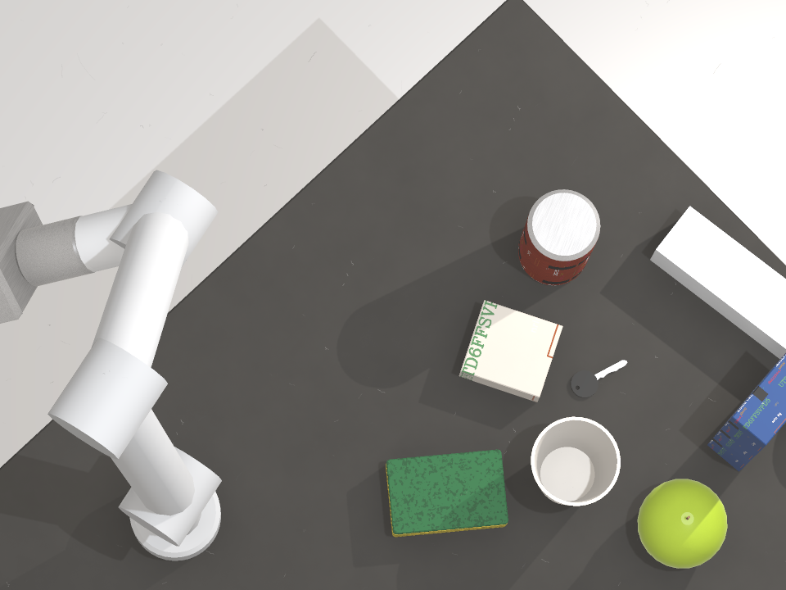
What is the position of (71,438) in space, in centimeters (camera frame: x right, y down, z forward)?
(-29.6, 13.2, 295.5)

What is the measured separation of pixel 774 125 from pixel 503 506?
43.26 inches

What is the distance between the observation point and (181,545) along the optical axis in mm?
2905

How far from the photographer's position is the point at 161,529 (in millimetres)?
2754

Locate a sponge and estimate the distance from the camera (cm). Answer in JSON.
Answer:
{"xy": [446, 492], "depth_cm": 293.1}

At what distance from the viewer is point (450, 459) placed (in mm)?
2937

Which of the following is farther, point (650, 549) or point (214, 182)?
point (214, 182)

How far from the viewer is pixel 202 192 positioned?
3848 mm

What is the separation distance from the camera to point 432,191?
3.01 meters

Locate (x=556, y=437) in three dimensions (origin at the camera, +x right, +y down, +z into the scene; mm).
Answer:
(149, 130, 2924)

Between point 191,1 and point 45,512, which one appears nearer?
point 45,512

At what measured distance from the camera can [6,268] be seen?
265.1cm

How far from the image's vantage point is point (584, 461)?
296.3cm

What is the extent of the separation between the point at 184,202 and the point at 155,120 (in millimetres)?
1264

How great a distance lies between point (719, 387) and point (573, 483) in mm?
165

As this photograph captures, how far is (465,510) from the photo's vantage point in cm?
292.8

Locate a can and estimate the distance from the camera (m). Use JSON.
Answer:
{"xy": [558, 237], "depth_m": 2.882}

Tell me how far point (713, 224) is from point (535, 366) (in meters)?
0.21

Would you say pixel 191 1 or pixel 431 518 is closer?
pixel 431 518
